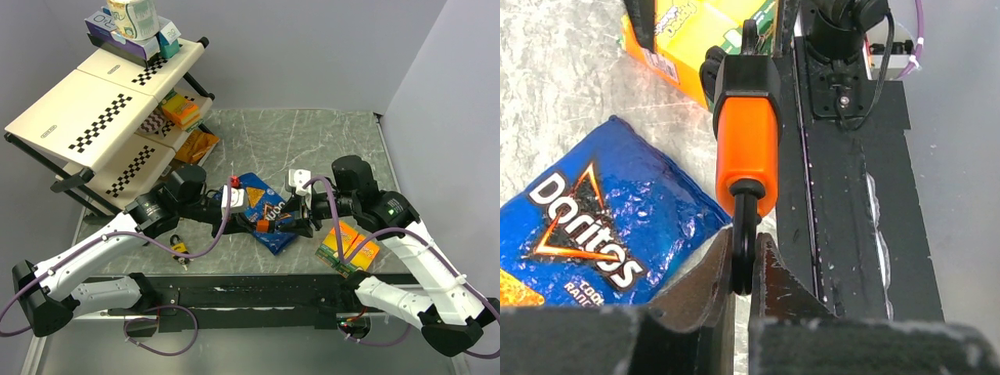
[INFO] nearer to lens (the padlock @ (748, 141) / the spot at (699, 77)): the padlock @ (748, 141)
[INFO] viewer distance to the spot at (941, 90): 19 inches
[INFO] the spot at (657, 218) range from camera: 15 inches
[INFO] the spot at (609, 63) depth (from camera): 19 inches
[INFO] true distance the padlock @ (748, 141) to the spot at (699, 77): 12 inches
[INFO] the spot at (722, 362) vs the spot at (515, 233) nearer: the spot at (722, 362)
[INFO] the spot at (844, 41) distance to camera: 17 inches
